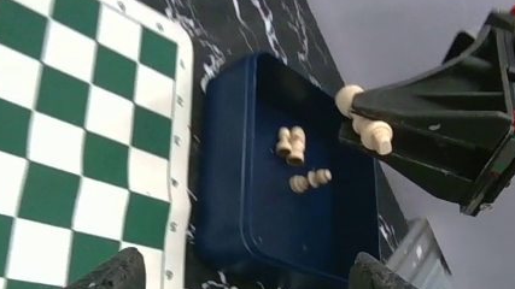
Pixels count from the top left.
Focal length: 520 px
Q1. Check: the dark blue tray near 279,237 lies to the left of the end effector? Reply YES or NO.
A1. NO

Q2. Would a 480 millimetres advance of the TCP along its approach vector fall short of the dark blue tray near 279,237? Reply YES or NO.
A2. NO

